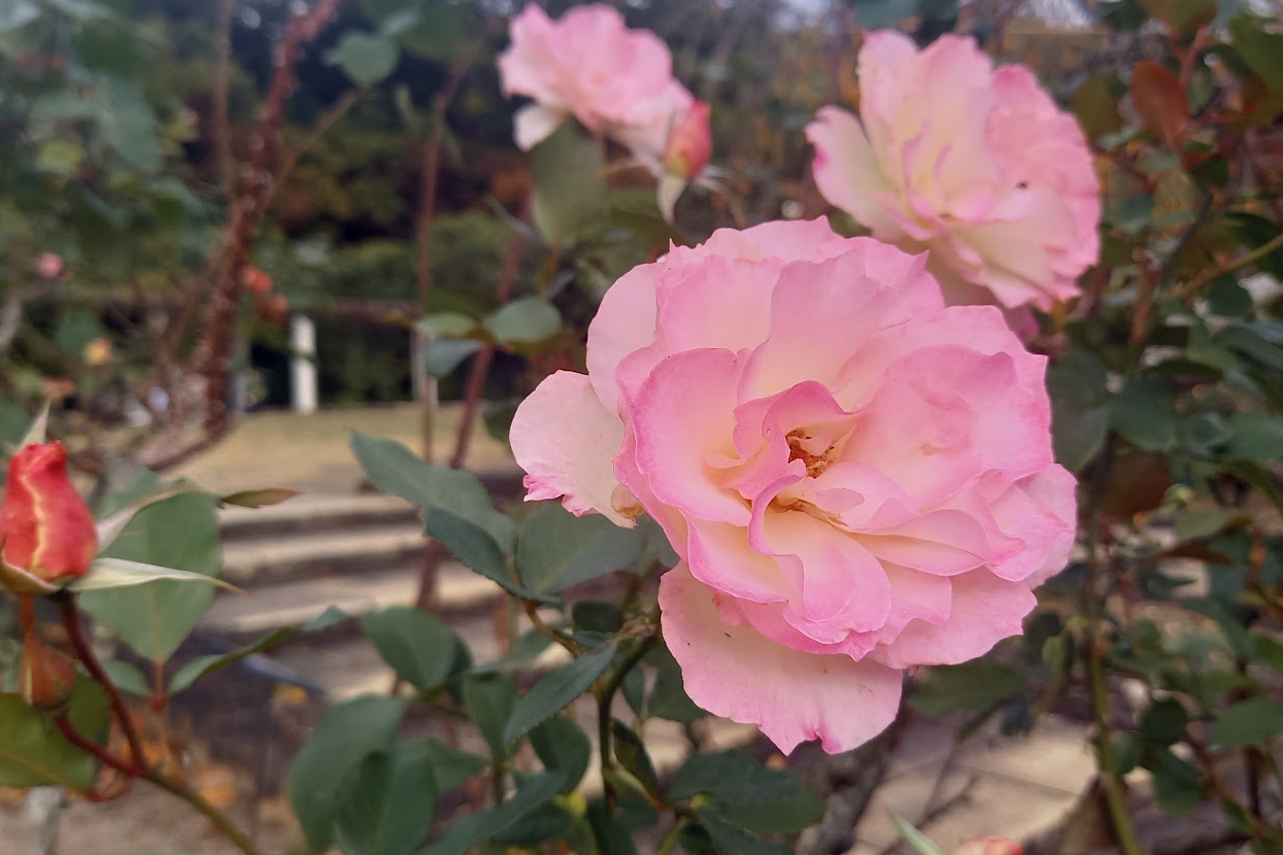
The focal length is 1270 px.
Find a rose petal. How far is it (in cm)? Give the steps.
Pixel: (773, 675)
Edge pixels: (662, 622), (883, 729)
Span in pixels = sqrt((883 - 662)**2 + (729 - 622)**2) = 246 px
Physical span ~ 4.4 cm
Depth = focal length * physical span / span in pixels = 1270 * 4.4 / 246 = 22.7 cm
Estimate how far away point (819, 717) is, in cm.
22.6
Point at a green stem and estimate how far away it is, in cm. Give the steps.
Pixel: (606, 715)
Edge pixels: (604, 807), (645, 636)
Span in pixels = sqrt((645 - 604)**2 + (807 - 636)**2) = 176 px
Physical span ~ 3.7 cm
Depth = focal length * physical span / span in pixels = 1270 * 3.7 / 176 = 26.7 cm
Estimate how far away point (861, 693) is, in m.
0.23
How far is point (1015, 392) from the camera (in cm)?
24.4
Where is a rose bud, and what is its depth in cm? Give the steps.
Pixel: (45, 518)
Edge pixels: (31, 444), (57, 583)
Span in pixels = sqrt((57 - 31)**2 + (583 - 444)**2) = 141 px
Physical span ~ 2.7 cm
Depth = focal length * physical span / span in pixels = 1270 * 2.7 / 141 = 24.3 cm
